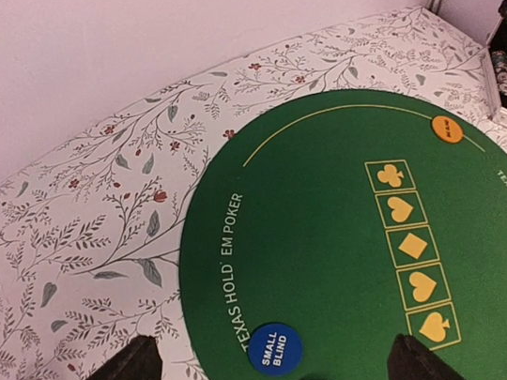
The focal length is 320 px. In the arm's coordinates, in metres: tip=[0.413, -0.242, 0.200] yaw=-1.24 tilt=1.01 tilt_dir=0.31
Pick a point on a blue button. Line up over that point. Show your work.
Blue button: pixel (274, 344)
Where the gripper would land: (269, 366)
Error right in the image ≈ 0.005 m
Error up in the image ≈ 0.021 m
Image right, in the arm's axes = (cos(yaw), sin(yaw)) = (cos(-1.24), sin(-1.24)) = (0.325, -0.946)
Image up, in the arm's axes = (-sin(yaw), cos(yaw)) = (0.946, 0.325)
Move = error right × image right + error up × image up = 0.005 × (0.325, -0.946) + 0.021 × (0.946, 0.325) = (0.021, 0.002) m
New position = tip + move = (0.413, -0.242) + (0.021, 0.002) = (0.434, -0.240) m
Length of the move = √(0.021² + 0.002²) = 0.021 m
Lined up to begin with (within 0.02 m)? 0.021 ≥ 0.02, so no
